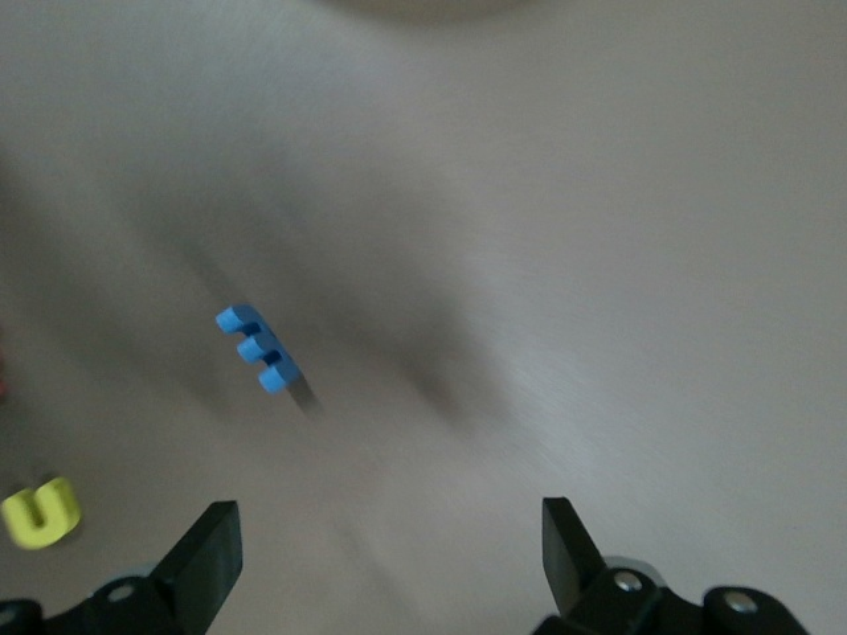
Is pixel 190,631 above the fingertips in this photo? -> no
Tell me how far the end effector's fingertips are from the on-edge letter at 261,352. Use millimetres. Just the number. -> 74
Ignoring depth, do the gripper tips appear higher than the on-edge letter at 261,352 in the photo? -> no
